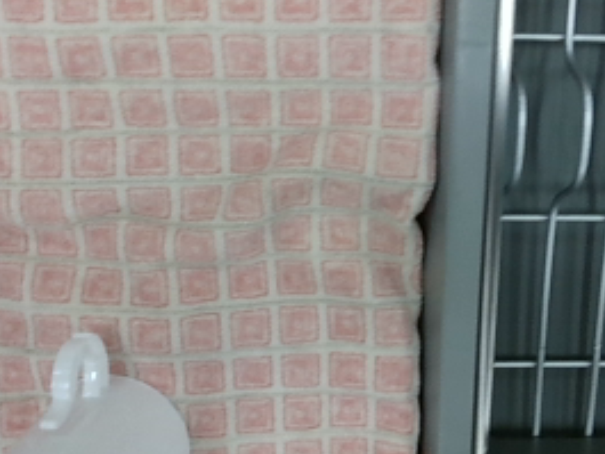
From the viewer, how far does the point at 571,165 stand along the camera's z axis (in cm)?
37.0

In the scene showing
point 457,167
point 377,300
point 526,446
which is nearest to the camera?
point 457,167

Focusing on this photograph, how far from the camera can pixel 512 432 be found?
0.400 meters

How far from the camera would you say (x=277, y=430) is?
0.336 m

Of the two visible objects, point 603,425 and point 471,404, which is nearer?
point 471,404

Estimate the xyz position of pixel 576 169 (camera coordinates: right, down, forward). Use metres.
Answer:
(0.148, -0.031, 0.371)

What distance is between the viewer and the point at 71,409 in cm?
28.8

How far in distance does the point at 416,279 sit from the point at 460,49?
0.357ft

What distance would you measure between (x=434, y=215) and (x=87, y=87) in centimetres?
15.7

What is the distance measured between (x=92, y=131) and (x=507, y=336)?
246 mm

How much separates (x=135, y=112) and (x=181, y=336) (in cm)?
10.1

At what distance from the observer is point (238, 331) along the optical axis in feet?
1.054

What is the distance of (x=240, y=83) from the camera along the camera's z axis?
29.6 centimetres

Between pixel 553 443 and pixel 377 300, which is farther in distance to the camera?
pixel 553 443

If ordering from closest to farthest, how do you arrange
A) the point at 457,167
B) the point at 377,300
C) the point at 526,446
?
the point at 457,167 → the point at 377,300 → the point at 526,446

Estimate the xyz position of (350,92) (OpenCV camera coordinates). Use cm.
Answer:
(2.0, -5.8, 29.6)

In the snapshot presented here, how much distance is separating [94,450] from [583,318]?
26.6 cm

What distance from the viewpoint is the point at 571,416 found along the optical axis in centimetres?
40.0

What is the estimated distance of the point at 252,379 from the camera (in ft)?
1.083

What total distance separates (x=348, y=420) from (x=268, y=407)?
39 mm

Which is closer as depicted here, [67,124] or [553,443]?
[67,124]

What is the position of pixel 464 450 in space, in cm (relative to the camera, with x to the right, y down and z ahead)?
(7.3, 10.0, 31.3)

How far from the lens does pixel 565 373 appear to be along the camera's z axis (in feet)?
1.299
